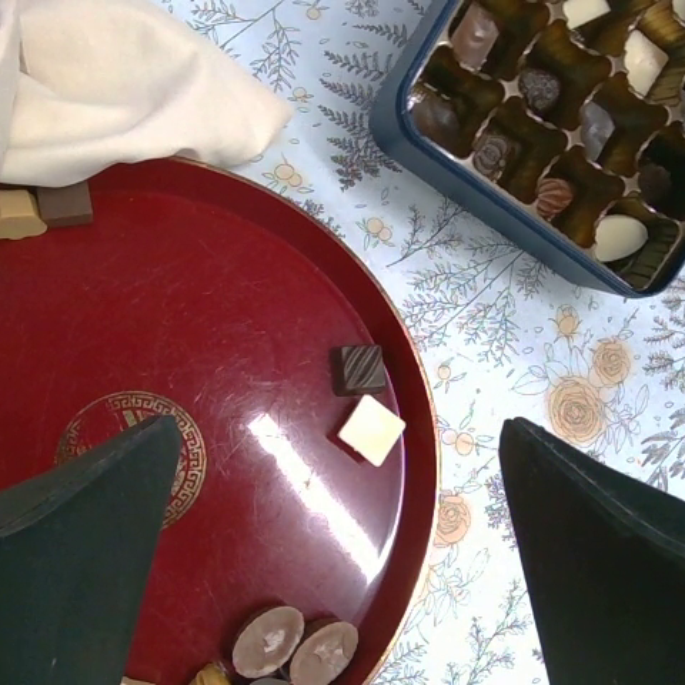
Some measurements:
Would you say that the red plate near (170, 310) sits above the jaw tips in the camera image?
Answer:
Yes.
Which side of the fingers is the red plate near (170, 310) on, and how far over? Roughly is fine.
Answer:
Just about 4 inches left.
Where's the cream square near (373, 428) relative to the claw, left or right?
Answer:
Hmm, right.
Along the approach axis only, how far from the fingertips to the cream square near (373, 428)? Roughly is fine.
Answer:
Around 3 inches forward.
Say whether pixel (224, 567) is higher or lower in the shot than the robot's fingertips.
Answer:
In the shot, pixel (224, 567) appears lower than the robot's fingertips.
